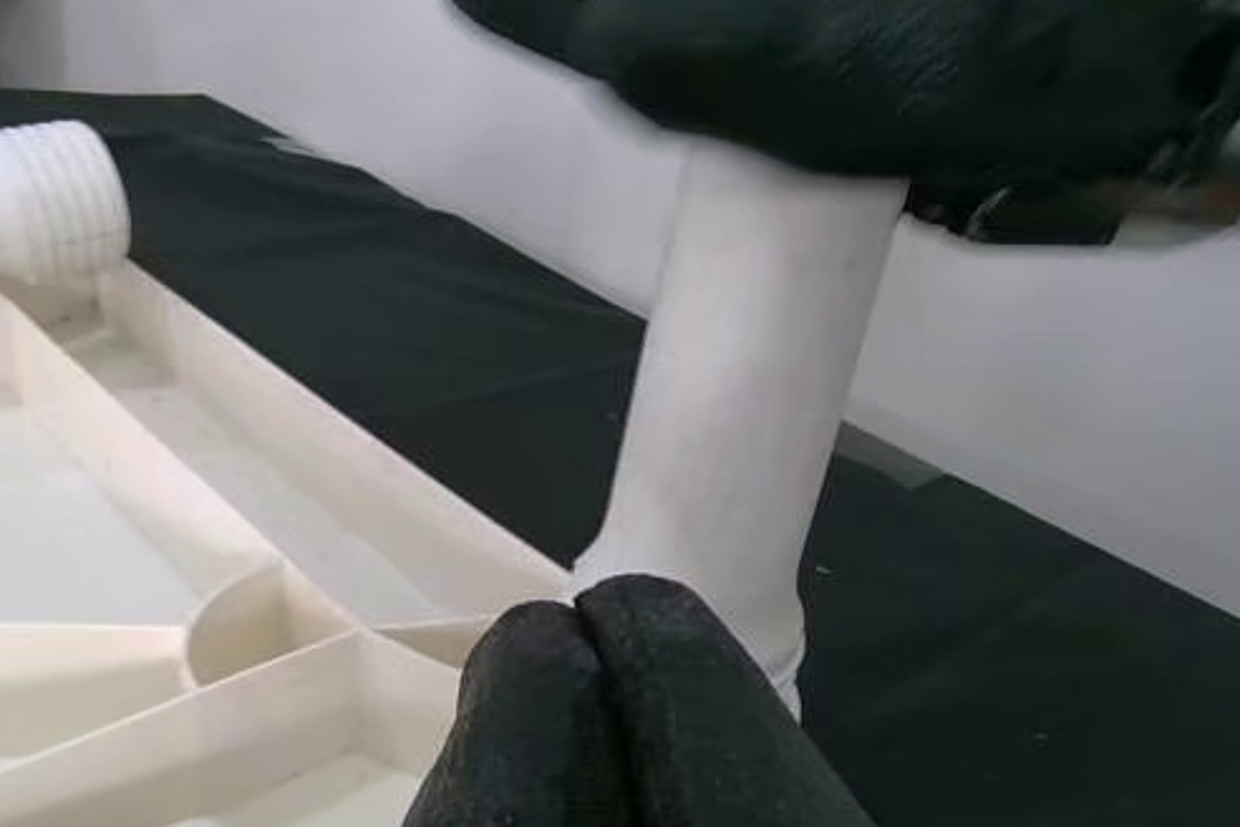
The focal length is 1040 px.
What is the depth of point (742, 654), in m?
0.08
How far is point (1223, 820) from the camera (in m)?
0.27
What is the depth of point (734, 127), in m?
0.13
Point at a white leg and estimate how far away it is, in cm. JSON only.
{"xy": [769, 286], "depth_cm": 17.8}
